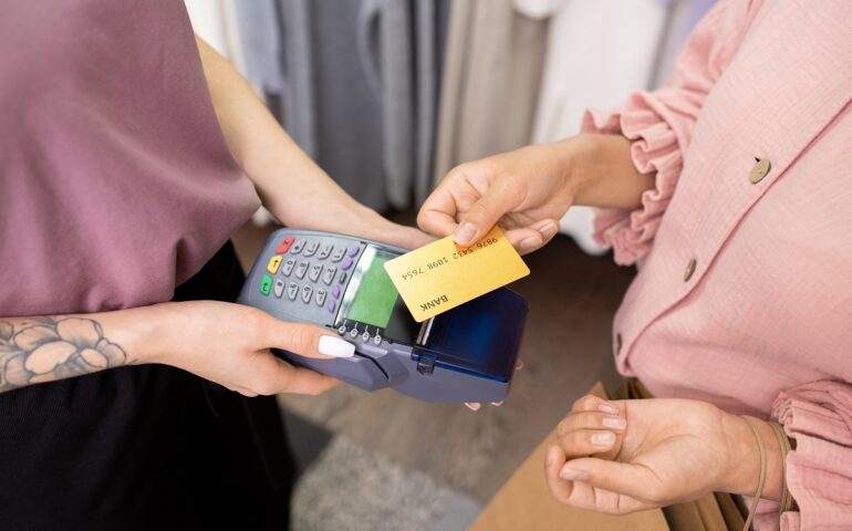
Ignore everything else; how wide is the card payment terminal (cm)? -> 9 cm
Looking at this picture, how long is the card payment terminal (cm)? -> 19 cm
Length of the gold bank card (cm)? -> 8 cm
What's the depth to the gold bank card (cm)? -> 52 cm
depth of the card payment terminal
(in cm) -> 53 cm
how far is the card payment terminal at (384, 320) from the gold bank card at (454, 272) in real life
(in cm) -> 6 cm
